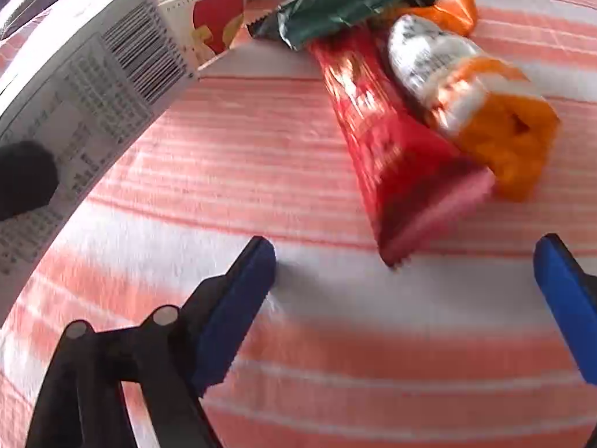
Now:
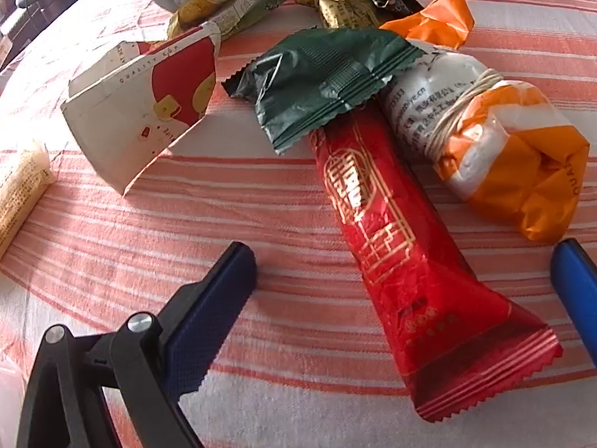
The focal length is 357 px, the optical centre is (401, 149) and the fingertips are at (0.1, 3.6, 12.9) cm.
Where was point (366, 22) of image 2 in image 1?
out of view
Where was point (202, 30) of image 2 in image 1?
out of view
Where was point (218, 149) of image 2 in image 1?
[240, 70]
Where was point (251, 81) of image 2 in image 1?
[273, 21]
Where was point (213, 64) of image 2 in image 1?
[242, 8]
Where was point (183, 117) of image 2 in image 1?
[213, 45]
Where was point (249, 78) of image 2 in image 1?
[271, 20]
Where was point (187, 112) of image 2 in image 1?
[217, 41]
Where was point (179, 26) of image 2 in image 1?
out of view
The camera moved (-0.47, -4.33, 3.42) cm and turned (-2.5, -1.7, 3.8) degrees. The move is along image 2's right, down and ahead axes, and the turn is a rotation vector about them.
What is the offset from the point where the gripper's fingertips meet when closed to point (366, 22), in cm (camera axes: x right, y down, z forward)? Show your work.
Match in image 1: out of view, so can't triangulate
Depth ≈ 15.7 cm
Right of the camera ≈ -1.6 cm
Down from the camera ≈ -5.9 cm
From the fingertips = (right, down, depth) - fingertips = (-1.6, -5.9, 15.7) - (0.1, 3.6, 12.9) = (-1.7, -9.5, 2.8) cm
If I closed now, would that point be between the fingertips? no
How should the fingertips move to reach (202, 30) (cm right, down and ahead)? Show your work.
Match in image 1: out of view, so can't triangulate
Depth ≈ 13.7 cm
Right of the camera ≈ -9.0 cm
Down from the camera ≈ -5.4 cm
From the fingertips = (right, down, depth) - fingertips = (-9.0, -5.4, 13.7) - (0.1, 3.6, 12.9) = (-9.1, -9.0, 0.8) cm
If I closed now, would that point be between the fingertips? no
